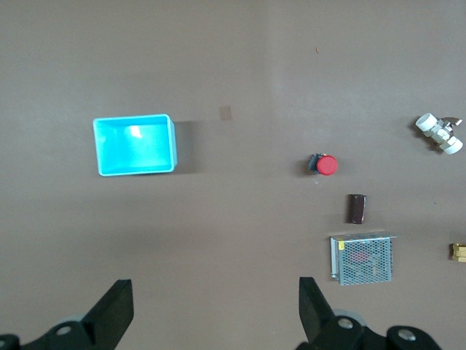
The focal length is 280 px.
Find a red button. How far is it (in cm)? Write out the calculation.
Position in the image: (328, 164)
Endpoints: (327, 154), (327, 175)
Size in pixels = 175 − 154 = 21 px
Physical size ≈ 3.8 cm
Depth = focal length × physical size ÷ size in pixels = 280 × 3.8 ÷ 21 = 50.7 cm
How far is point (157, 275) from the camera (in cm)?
62.9
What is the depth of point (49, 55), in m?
0.577
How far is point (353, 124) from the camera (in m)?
0.595
